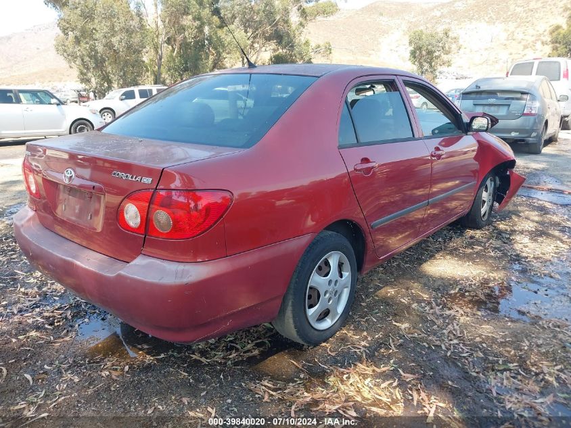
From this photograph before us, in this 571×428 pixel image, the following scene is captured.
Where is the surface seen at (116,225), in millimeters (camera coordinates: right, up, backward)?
(-812, -55, -2212)

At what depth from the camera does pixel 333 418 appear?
7.25 ft

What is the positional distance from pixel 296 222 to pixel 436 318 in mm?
1401

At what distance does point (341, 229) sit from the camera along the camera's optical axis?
2.87 m

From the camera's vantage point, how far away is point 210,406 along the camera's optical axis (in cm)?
227

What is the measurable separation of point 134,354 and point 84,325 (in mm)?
544

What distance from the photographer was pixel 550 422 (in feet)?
7.21

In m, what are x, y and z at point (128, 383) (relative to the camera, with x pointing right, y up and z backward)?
(-0.83, -0.90, -2.43)

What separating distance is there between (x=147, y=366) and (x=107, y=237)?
0.82 meters

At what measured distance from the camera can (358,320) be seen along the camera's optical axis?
3127mm

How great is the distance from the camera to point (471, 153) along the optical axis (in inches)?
168

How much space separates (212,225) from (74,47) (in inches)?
1103

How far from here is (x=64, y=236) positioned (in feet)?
8.40

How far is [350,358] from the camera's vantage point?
2.69 metres

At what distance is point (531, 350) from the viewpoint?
2766mm

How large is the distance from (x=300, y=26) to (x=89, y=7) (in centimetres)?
1727

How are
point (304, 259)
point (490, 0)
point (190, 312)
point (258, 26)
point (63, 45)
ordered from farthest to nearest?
point (490, 0) > point (258, 26) > point (63, 45) > point (304, 259) > point (190, 312)

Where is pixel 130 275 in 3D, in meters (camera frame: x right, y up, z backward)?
(-0.71, -0.28, -2.10)

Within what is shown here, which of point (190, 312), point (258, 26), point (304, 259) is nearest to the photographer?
point (190, 312)

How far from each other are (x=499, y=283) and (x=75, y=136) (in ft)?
10.9

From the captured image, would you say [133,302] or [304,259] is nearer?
[133,302]

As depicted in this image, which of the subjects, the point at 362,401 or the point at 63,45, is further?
the point at 63,45

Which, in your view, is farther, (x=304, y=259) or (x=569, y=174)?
(x=569, y=174)
